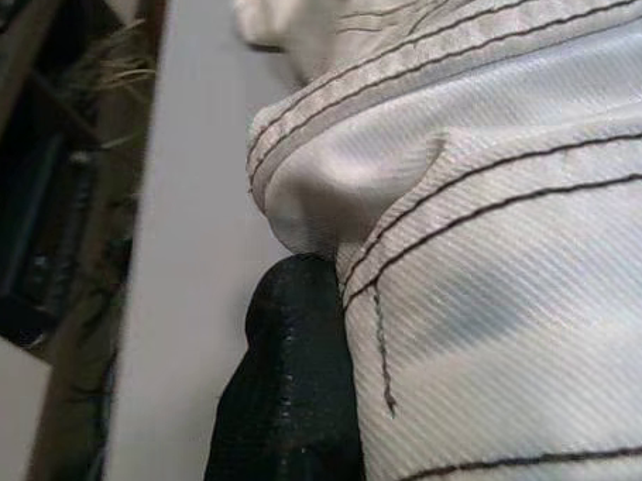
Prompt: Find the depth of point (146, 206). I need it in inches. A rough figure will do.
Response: 12

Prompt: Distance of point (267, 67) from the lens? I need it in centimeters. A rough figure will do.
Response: 34

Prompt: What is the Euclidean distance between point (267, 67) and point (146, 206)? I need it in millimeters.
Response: 111

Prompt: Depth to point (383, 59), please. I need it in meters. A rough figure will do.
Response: 0.08

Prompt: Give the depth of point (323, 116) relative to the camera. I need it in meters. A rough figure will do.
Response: 0.08

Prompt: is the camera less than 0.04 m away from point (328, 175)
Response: No.

